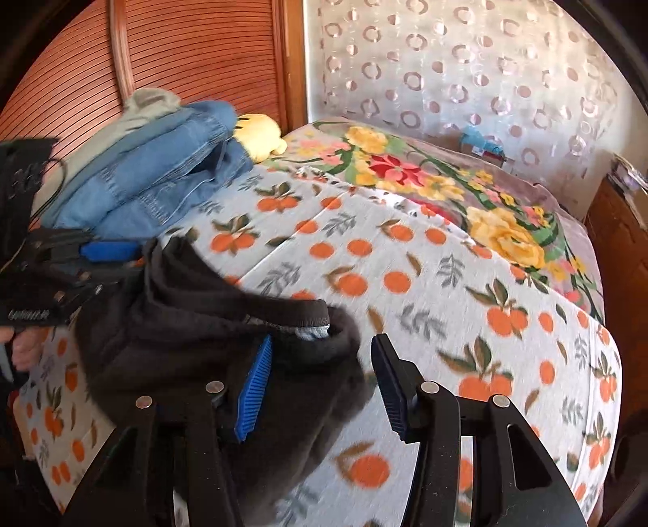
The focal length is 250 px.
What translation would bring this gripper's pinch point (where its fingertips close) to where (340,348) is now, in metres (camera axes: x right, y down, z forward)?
(0.009, 0.004, 0.001)

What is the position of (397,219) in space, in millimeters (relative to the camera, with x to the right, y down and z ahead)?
(71, -50, 224)

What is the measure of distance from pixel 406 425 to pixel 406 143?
1143mm

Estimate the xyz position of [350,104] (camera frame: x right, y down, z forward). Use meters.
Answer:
(0.228, -1.320, 1.637)

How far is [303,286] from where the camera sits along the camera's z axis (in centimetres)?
18.0

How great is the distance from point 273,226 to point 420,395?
0.618ft

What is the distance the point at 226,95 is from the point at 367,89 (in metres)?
1.245

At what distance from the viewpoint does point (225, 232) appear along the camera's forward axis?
21.8 cm

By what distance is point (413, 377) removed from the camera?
84 millimetres

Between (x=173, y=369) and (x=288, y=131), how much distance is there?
1.261 meters

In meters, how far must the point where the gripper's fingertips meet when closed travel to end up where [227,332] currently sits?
0.056

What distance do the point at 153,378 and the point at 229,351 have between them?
2.15 inches

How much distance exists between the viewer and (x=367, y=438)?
0.376 feet

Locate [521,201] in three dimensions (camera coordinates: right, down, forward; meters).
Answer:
(0.785, -0.283, 0.724)

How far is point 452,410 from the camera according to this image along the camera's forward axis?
0.062 metres

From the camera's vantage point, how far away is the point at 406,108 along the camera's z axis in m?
1.433

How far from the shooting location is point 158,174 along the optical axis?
21.9 centimetres

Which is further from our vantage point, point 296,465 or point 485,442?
point 296,465

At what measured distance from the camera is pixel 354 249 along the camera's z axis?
0.202 metres

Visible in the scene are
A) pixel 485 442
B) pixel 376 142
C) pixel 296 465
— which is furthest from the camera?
pixel 376 142

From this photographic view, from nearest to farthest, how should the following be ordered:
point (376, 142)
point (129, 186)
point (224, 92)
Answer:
point (129, 186)
point (224, 92)
point (376, 142)

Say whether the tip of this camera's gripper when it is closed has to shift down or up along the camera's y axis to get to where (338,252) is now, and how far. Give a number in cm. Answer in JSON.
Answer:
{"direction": "up", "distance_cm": 5.3}

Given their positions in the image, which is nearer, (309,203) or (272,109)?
(309,203)

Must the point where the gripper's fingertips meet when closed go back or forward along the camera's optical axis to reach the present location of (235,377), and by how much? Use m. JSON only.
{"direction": "back", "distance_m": 0.046}

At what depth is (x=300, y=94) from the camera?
1.677 m

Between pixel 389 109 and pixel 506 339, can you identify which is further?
pixel 389 109

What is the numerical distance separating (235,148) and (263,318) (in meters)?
0.226
